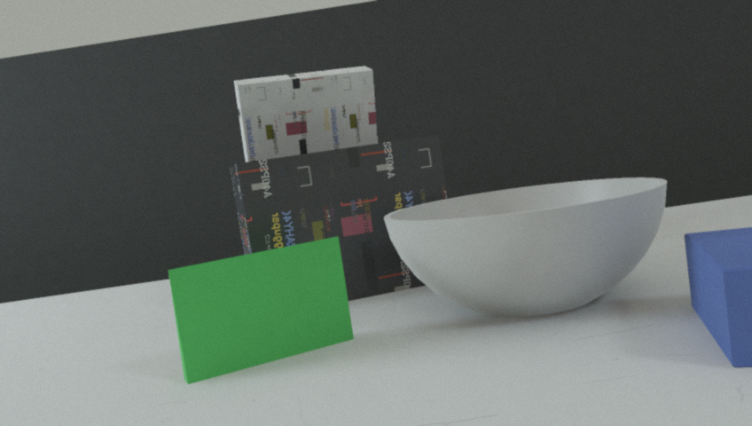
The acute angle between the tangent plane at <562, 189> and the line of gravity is 9 degrees.
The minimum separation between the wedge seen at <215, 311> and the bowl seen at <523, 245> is 27 millimeters.
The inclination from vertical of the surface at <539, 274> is 31 degrees.
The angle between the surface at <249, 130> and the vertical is 17 degrees.
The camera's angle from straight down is 85 degrees.
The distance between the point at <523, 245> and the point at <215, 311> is 136 millimeters.
